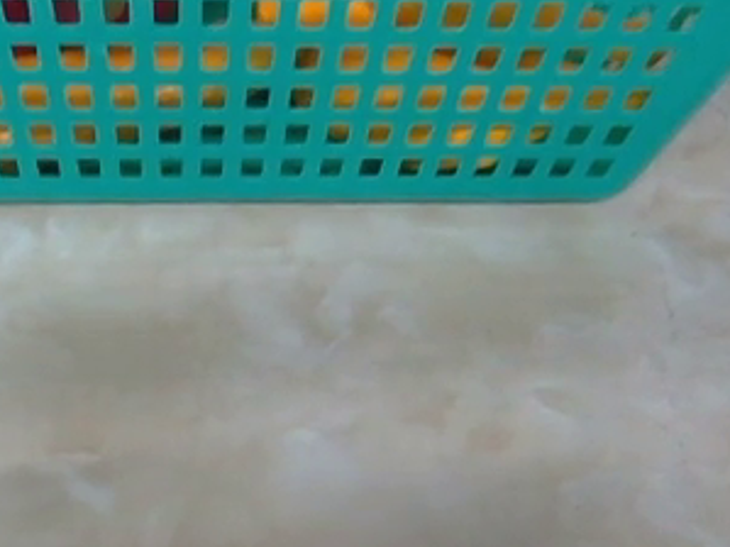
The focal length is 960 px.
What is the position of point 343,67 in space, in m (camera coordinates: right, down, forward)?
(-0.005, -0.049, 0.227)

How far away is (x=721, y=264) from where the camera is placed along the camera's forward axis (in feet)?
0.91

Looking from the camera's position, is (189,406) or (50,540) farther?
(189,406)

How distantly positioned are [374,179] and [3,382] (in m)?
0.11

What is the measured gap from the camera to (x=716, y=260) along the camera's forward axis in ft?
0.92

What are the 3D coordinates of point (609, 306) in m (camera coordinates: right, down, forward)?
(0.064, 0.009, 0.261)

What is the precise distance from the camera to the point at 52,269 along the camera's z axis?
0.805 feet

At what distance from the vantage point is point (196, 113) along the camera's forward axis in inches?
9.15

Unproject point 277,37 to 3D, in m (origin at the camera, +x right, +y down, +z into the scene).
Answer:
(-0.020, -0.052, 0.212)

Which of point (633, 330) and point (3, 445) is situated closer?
point (3, 445)

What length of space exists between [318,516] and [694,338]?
11.3 centimetres

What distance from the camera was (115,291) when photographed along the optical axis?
0.24 m

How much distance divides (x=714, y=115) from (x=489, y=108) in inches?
4.79

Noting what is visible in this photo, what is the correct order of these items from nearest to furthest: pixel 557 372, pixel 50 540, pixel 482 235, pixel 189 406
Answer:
pixel 50 540 < pixel 189 406 < pixel 557 372 < pixel 482 235

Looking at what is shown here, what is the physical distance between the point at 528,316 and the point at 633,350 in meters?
0.03

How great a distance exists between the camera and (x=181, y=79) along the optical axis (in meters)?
0.22

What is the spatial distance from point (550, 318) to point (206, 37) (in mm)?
114

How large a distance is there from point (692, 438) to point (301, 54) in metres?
0.13

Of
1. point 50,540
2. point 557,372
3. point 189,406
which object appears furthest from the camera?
point 557,372

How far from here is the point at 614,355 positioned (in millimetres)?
249

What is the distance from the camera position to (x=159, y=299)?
0.798ft

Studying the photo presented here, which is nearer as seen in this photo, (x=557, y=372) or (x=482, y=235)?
(x=557, y=372)

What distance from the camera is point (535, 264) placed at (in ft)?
0.88
